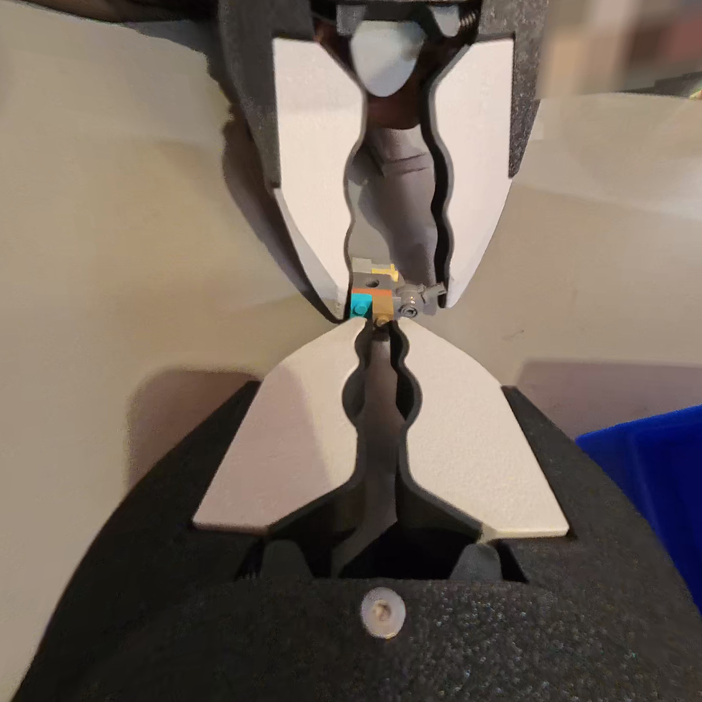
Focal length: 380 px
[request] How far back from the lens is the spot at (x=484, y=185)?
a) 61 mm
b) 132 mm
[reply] b
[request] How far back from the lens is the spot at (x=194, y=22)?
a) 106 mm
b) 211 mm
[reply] b
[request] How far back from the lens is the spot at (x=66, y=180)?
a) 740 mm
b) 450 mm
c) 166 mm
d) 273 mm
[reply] c
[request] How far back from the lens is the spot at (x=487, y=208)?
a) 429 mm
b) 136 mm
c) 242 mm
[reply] b
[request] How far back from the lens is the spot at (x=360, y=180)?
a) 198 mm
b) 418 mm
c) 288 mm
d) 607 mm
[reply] a
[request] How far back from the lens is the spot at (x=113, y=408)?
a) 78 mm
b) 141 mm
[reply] b
